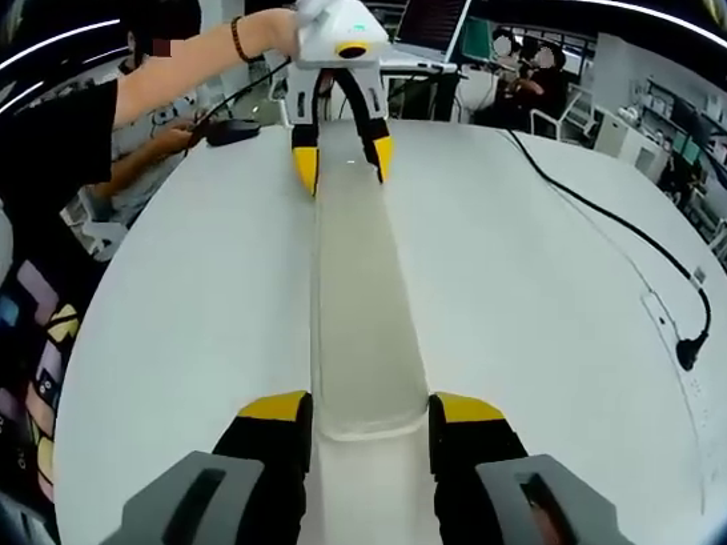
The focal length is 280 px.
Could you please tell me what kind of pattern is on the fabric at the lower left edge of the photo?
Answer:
The fabric has a multicoloured print of patches on a dark background.
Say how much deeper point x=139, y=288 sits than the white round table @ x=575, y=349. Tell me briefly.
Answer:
The range offset of point x=139, y=288 beyond the white round table @ x=575, y=349 is 3.1 centimeters.
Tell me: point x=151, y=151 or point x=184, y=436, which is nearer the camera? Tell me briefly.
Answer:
For point x=151, y=151 versus point x=184, y=436, closer to the camera is point x=184, y=436.
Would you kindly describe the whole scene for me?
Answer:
Two grippers with yellow-tipped fingers are at opposite ends of a long, pale, translucent object over a white table. A person's arm reaches in to the far gripper, and a black cable with a plug lies on the right. Other people, shelves and office furniture are visible in the background.
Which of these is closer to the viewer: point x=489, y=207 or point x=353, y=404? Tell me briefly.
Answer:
Measured from the camera, the closer of point x=489, y=207 and point x=353, y=404 is point x=353, y=404.
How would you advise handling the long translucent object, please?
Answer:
Grip both ends gently and keep it level.
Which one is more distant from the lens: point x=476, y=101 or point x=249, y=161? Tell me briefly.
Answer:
Checking point x=476, y=101 against point x=249, y=161, the farther from the camera turns out to be point x=476, y=101.
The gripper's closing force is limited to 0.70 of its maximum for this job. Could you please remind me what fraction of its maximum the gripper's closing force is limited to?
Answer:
The closing force is limited to 0.70 of its maximum.
